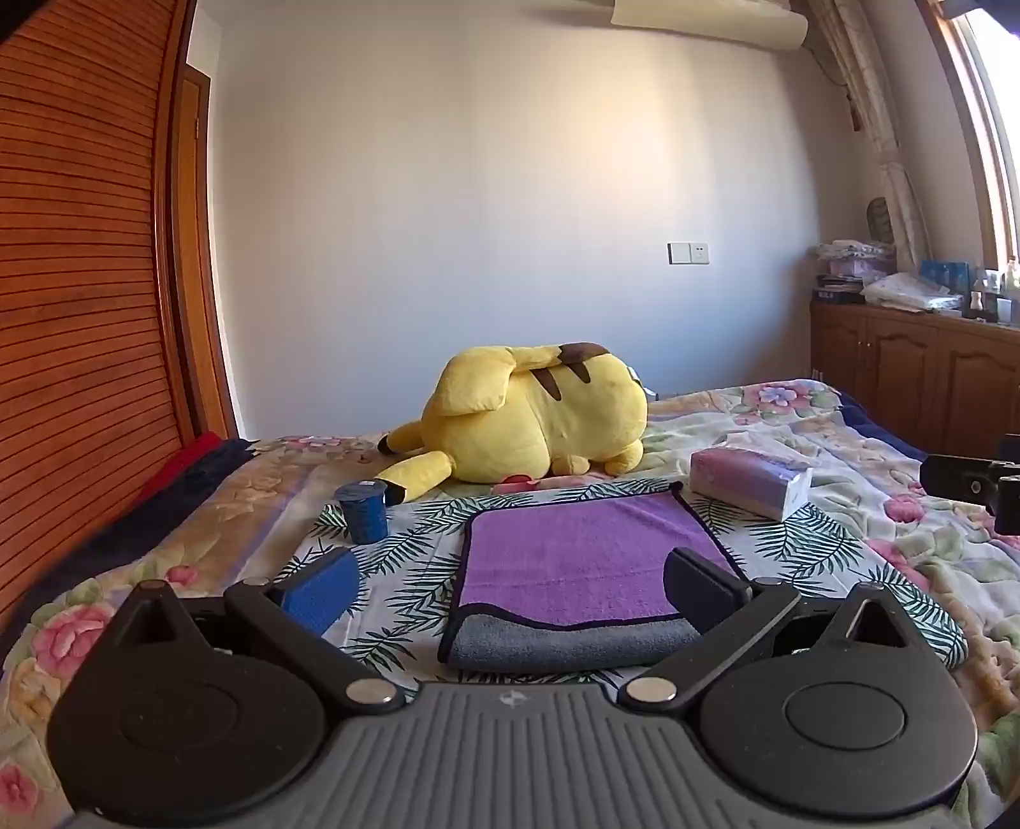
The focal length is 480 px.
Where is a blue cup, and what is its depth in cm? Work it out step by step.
Location: (364, 509)
Endpoints: (359, 481), (364, 544)
Size in the image = sqrt((364 - 359)**2 + (544 - 481)**2) = 63 px
Actual size ~ 7.9 cm
Distance = focal length * actual size / size in the image = 480 * 7.9 / 63 = 60.2 cm
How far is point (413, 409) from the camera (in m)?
1.818
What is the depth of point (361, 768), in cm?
4.5
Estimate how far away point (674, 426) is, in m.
0.959
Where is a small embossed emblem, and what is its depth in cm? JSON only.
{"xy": [510, 699], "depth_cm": 6.0}
